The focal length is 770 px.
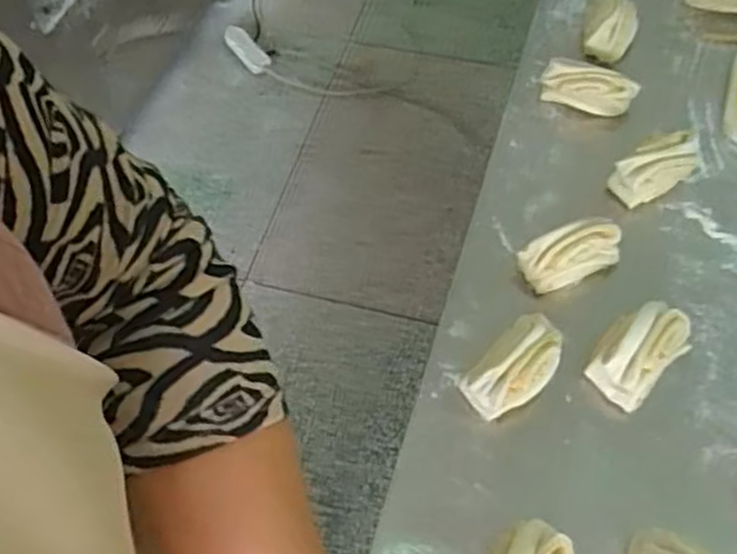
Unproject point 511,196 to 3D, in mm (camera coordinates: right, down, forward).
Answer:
(142, -79, 762)

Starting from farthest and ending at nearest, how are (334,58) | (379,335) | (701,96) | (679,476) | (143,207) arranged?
(334,58) > (379,335) > (701,96) > (679,476) > (143,207)

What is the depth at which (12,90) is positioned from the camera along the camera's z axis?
10.33 inches

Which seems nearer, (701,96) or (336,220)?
(701,96)

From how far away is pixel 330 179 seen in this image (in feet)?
5.80

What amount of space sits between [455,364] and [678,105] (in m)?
0.39

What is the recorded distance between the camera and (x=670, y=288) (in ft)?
2.28

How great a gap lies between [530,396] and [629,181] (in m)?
0.24

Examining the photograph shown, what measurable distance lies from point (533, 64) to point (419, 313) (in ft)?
2.56

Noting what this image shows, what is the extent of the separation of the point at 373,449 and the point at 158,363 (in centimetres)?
109.6

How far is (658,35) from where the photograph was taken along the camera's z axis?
88.3 centimetres

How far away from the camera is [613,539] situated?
0.57m

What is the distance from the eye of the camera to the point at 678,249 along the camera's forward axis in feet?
2.35

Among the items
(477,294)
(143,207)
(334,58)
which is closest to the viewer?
(143,207)

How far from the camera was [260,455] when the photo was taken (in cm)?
36.0

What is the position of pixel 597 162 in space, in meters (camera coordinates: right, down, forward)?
(0.231, -0.115, 0.771)

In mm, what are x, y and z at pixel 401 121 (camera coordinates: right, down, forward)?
(79, -372, 1835)

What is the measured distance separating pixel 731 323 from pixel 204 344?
19.83 inches

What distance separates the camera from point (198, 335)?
35.7 centimetres

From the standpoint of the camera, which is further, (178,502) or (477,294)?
(477,294)

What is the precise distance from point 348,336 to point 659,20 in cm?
86.1

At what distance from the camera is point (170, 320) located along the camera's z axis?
1.155 feet
